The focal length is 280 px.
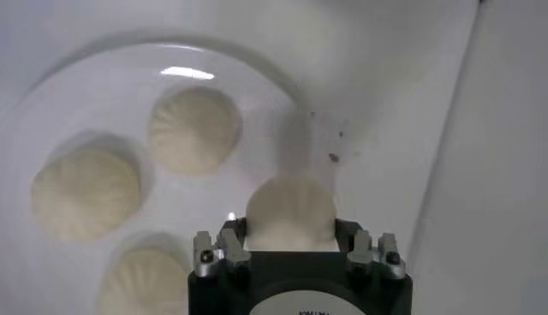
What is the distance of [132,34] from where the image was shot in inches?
10.75

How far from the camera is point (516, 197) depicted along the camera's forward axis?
29.2 cm

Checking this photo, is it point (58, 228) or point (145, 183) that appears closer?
point (58, 228)

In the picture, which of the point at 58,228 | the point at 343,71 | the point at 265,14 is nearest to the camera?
the point at 58,228

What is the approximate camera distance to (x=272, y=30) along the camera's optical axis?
1.023 feet

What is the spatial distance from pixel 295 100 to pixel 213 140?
0.10 metres

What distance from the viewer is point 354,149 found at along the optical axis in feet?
1.14

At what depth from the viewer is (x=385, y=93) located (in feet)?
1.17

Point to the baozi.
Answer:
(289, 211)

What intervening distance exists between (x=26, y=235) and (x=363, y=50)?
0.39m

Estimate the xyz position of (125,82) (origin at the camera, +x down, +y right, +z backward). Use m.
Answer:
(-0.071, -0.138, -0.257)

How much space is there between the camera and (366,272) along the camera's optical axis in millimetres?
148

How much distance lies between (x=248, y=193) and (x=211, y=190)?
0.131 ft

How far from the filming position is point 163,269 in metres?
0.27

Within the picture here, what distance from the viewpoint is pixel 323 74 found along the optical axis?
0.33 metres

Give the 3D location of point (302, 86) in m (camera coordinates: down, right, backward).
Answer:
(-0.085, 0.029, -0.324)

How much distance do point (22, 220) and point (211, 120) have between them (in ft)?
0.61

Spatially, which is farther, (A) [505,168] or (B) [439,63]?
(B) [439,63]
